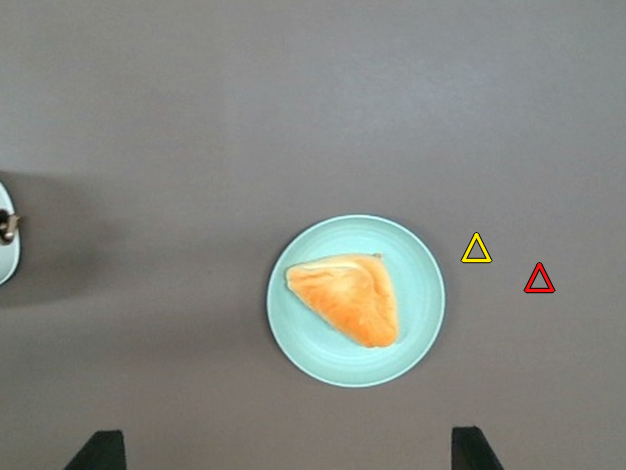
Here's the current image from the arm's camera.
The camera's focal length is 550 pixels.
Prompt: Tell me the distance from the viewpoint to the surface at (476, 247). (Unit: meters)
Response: 0.636

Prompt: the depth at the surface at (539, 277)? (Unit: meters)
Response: 0.642

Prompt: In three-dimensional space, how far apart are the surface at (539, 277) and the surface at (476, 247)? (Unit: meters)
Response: 0.085

